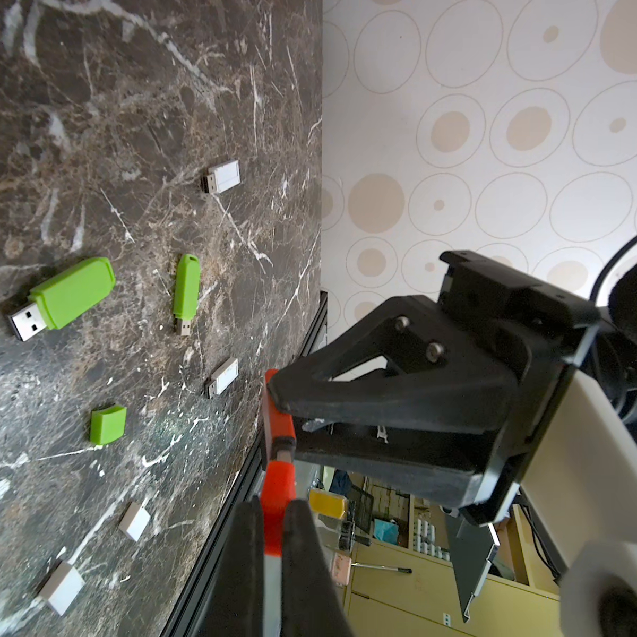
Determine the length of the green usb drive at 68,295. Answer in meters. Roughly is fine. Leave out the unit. 0.05
